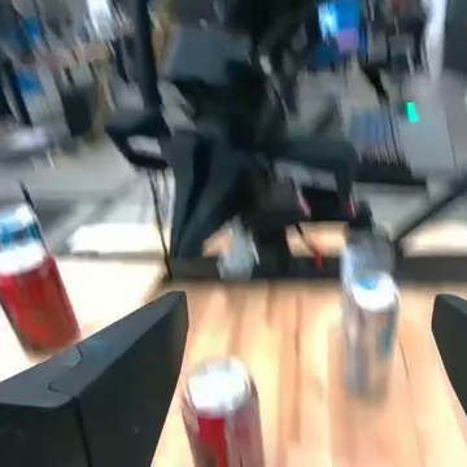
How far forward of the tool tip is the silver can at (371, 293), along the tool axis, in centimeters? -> 28.4 cm
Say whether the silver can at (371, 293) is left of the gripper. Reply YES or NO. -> NO
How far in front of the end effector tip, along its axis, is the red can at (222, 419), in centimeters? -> 16.1 cm
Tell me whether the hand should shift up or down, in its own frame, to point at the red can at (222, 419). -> down
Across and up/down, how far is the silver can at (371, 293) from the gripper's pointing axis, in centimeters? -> right 8.8 cm, then down 14.3 cm
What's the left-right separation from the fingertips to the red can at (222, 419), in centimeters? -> left 5.0 cm
